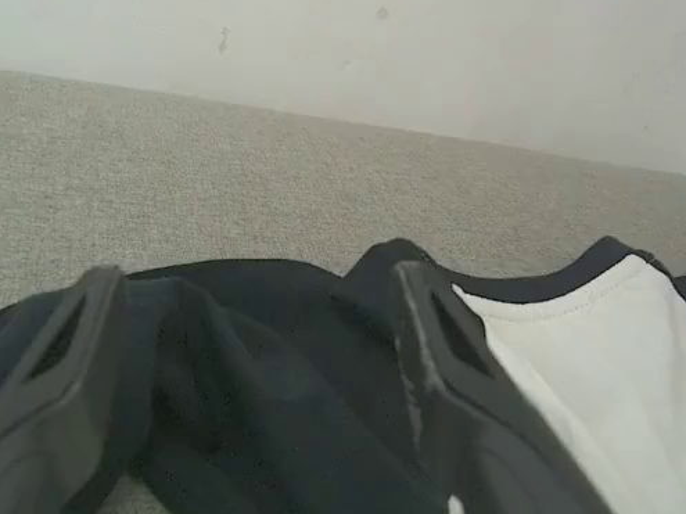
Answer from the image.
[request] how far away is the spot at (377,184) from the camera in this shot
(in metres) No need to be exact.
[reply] 0.36m.
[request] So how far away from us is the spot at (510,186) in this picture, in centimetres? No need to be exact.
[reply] Depth: 42cm.
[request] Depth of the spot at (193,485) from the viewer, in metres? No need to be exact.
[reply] Around 0.18m.
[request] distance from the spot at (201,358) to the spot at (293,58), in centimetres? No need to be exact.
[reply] Around 40cm.
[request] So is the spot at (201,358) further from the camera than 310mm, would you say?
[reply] nope
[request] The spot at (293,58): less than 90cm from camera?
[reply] yep
